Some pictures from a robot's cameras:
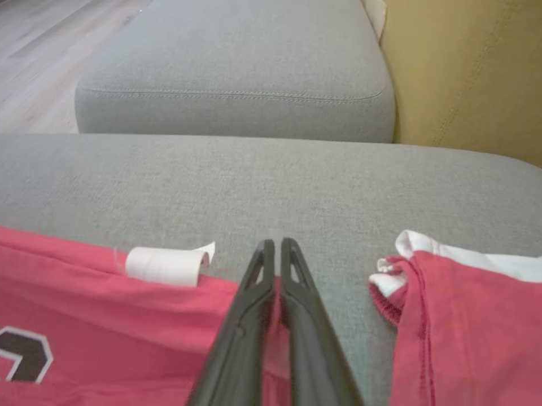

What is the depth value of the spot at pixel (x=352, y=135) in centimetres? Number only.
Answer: 45.9
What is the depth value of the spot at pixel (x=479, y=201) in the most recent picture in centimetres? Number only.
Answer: 24.8
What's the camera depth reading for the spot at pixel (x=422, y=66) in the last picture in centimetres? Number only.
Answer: 42.6
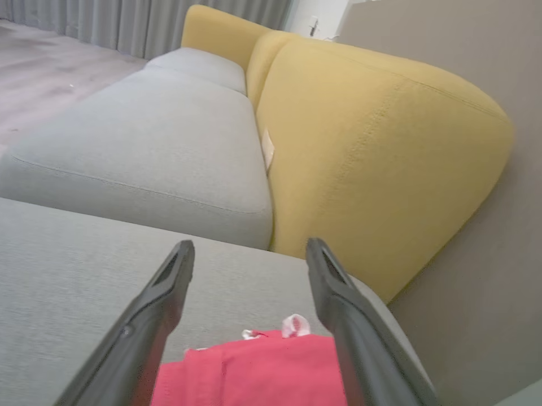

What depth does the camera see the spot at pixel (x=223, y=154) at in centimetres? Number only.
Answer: 71.3
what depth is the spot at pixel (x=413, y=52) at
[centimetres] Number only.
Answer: 87.7
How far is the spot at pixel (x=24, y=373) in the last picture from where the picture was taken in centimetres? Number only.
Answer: 17.6
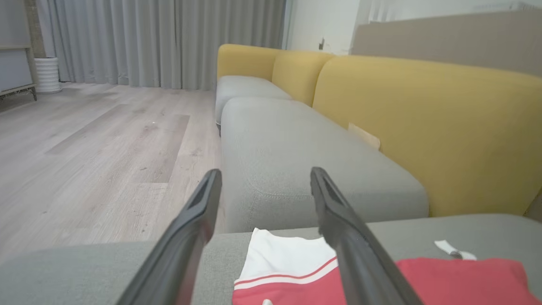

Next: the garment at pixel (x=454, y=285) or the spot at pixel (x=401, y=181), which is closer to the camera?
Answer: garment at pixel (x=454, y=285)
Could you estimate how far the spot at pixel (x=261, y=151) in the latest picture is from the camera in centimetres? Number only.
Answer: 72.3
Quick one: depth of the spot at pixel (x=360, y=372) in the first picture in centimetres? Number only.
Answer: 14.8
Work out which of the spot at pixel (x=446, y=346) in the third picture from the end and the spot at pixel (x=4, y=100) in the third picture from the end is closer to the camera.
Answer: spot at pixel (x=446, y=346) in the third picture from the end
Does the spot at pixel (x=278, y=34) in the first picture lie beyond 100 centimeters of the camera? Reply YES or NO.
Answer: NO.
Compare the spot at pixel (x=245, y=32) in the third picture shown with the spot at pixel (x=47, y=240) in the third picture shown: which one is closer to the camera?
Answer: spot at pixel (x=47, y=240) in the third picture shown
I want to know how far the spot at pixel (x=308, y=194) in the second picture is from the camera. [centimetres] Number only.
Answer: 54.5
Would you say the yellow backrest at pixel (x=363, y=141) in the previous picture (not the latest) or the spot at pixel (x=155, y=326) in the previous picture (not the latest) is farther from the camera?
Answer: yellow backrest at pixel (x=363, y=141) in the previous picture (not the latest)
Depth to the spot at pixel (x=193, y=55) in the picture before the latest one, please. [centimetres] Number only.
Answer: 203.9
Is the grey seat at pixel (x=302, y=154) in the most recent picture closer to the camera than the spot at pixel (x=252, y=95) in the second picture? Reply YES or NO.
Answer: YES.
